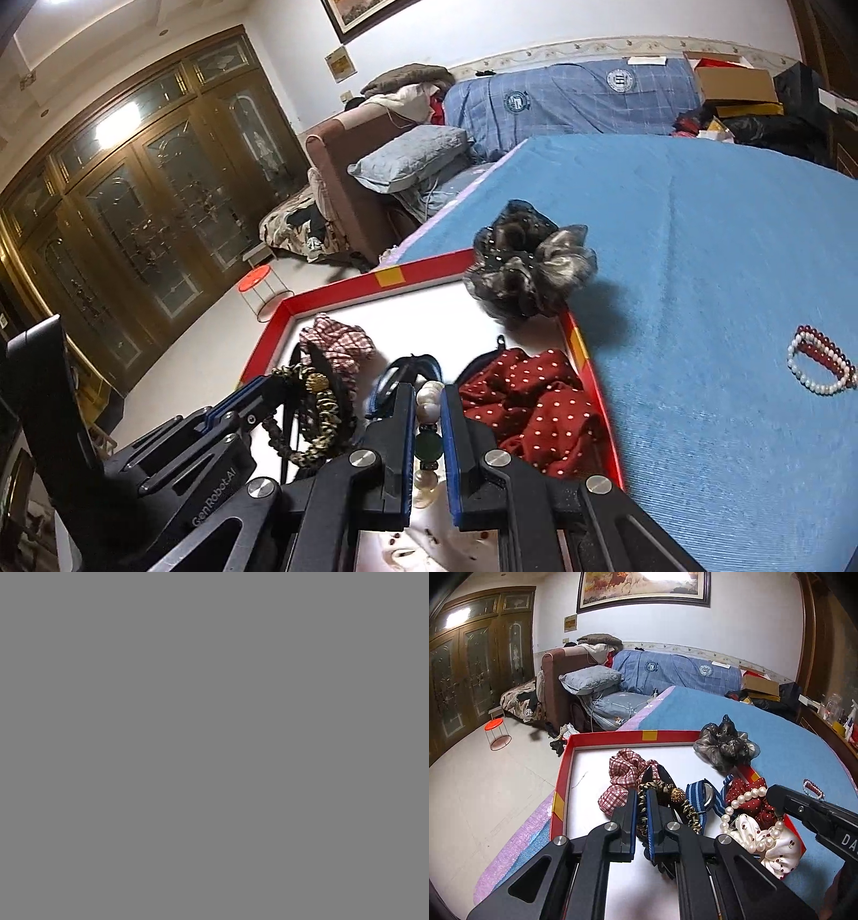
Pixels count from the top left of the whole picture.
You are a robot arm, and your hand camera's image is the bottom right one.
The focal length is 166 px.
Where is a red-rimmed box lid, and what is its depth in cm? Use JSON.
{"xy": [562, 770], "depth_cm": 18.1}
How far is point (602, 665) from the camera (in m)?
1.75
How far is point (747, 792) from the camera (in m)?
0.15
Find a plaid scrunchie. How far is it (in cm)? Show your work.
Location: (626, 771)
Edge pixels: (598, 801), (640, 756)
Span in the image = sqrt((640 - 598)**2 + (801 - 756)**2) = 62 px
Physical span ~ 6.9 cm
Distance = focal length * physical span / span in the image = 166 * 6.9 / 62 = 18.5 cm
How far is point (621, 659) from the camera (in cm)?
170.4
